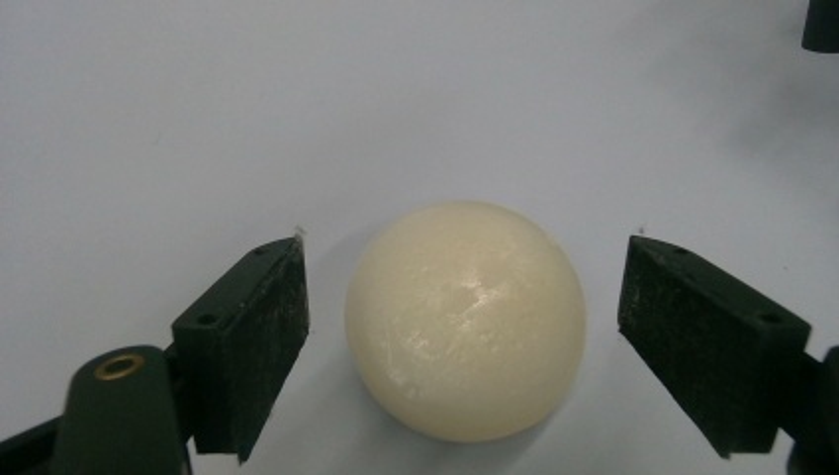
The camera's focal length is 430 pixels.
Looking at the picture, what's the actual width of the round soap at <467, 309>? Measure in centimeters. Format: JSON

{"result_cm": 6.6}

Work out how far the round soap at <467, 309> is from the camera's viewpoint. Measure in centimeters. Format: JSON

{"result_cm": 11.1}

